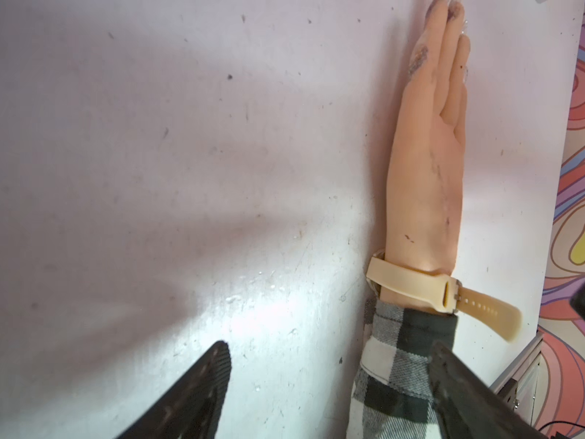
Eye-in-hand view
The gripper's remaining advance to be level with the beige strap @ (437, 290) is 2.0 inches.
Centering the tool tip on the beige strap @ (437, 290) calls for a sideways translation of 2.7 inches right.
